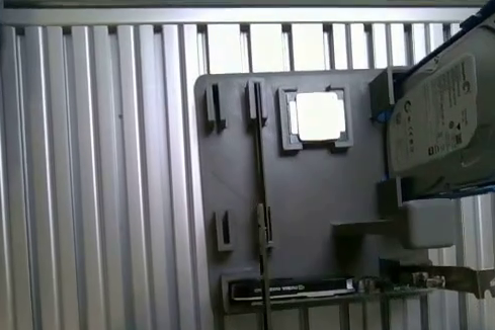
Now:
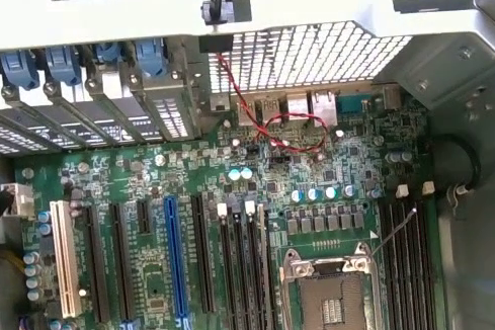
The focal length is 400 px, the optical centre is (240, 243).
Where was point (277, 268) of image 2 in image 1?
out of view
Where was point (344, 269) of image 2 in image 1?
out of view
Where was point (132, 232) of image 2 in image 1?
out of view
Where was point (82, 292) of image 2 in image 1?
out of view
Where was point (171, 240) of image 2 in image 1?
out of view
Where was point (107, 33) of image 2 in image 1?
out of view
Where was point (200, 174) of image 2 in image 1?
out of view
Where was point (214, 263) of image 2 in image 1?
out of view
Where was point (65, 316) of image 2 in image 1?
out of view
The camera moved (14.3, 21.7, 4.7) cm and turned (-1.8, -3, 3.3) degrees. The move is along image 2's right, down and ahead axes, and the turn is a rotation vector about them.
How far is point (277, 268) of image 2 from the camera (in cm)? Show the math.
Same point in image 1: out of view, so can't triangulate
Depth ≈ 31.3 cm
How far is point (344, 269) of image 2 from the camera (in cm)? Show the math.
Same point in image 1: out of view, so can't triangulate
Depth ≈ 31.3 cm
